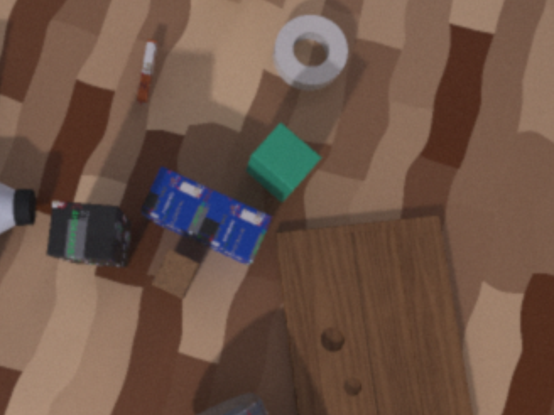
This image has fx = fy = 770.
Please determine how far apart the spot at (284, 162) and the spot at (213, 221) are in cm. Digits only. 7.2
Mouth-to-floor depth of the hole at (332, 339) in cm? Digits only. 0.7
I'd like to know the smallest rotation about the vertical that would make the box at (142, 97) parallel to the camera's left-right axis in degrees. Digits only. 82
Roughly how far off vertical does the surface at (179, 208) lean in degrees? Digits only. 90
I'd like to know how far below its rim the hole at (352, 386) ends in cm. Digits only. 0.6
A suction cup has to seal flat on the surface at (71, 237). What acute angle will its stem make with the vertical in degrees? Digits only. 0
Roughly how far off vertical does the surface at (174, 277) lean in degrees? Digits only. 90
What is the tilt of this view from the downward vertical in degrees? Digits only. 9
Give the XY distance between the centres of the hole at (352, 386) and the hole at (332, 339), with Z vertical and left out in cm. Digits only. 3.9
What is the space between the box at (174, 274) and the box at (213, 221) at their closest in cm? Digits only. 1.8
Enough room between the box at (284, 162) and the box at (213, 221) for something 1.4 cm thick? yes
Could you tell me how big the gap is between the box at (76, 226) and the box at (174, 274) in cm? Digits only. 2.9
